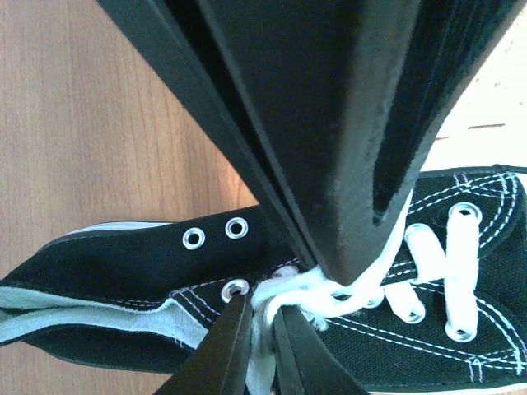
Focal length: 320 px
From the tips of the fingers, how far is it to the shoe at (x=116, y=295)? About 6.4 cm straight-line.
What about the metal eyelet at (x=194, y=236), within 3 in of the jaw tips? yes
